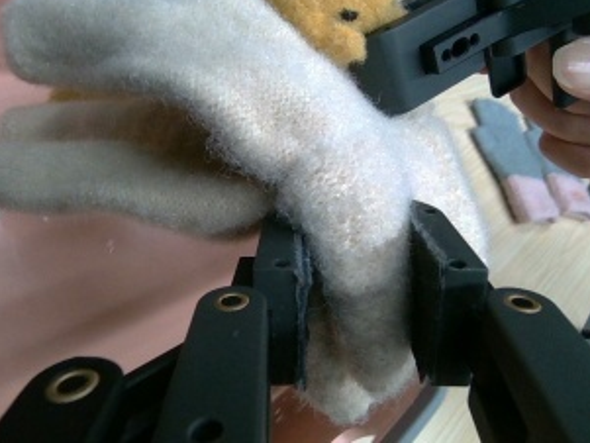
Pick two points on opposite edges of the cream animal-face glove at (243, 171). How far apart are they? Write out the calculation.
Real span ≈ 9.2 cm
Edges: (5, 32), (406, 267)
Span in pixels = √((406 − 5)² + (267 − 32)²) = 465 px
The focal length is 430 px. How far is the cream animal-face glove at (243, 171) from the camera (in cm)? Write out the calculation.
Depth = focal length × real span ÷ span in pixels = 430 × 9.2 ÷ 465 = 8.5 cm
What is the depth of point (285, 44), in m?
0.100
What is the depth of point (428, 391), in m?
0.183
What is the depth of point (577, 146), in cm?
17.1
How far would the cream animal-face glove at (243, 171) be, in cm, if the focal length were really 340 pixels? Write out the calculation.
Depth = focal length × real span ÷ span in pixels = 340 × 9.2 ÷ 465 = 6.7 cm
